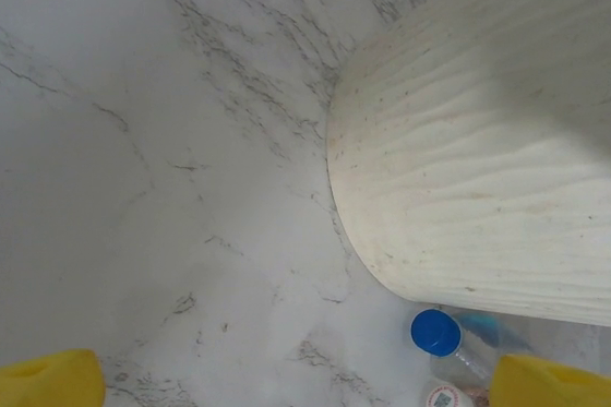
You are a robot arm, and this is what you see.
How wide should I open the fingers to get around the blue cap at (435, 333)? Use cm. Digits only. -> 3.4
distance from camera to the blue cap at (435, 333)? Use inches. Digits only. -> 11.8
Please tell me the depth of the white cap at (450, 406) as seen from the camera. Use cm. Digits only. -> 31.2
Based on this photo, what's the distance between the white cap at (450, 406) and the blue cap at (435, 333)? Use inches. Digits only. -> 2.4
